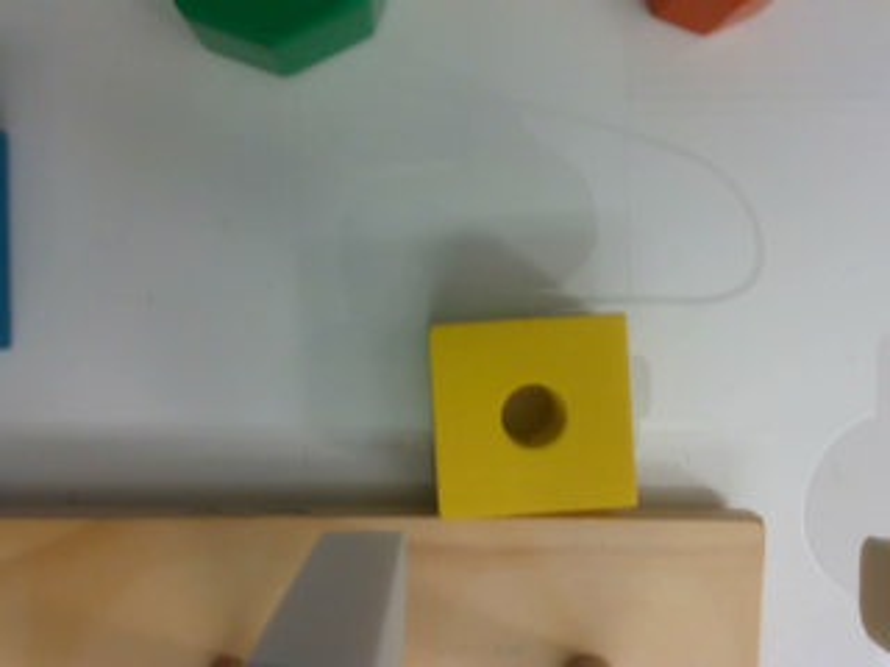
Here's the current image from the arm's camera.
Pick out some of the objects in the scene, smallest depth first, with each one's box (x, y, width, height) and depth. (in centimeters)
1. wooden peg board: [0, 514, 765, 153], 22.8 cm
2. yellow square block: [428, 314, 209, 203], 23.7 cm

